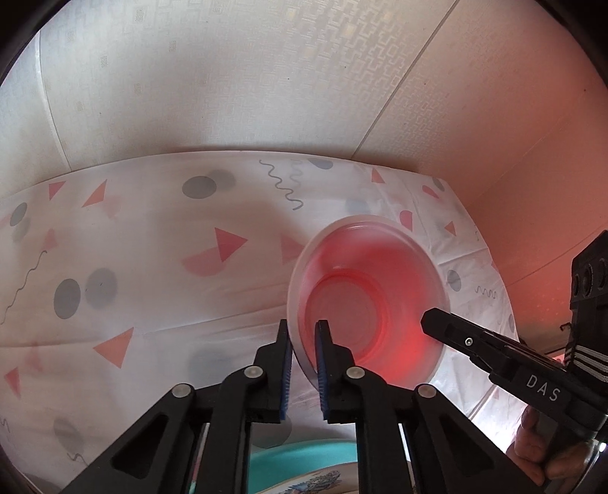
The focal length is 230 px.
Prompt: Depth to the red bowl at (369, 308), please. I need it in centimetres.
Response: 17.6 cm from the camera.

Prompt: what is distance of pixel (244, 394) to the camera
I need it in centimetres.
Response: About 6.6 cm from the camera.

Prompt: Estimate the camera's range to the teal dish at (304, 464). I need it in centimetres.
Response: Estimated at 11.3 cm.

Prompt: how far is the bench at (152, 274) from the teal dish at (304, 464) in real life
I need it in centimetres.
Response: About 16.6 cm apart.

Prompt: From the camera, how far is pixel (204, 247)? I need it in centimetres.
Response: Maybe 16.2 cm.

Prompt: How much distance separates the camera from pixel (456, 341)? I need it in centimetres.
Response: That's 11.7 cm.

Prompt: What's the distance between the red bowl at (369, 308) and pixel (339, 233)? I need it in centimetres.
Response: ~7.2 cm

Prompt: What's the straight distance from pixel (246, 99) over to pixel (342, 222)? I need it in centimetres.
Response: It comes to 17.2 cm.

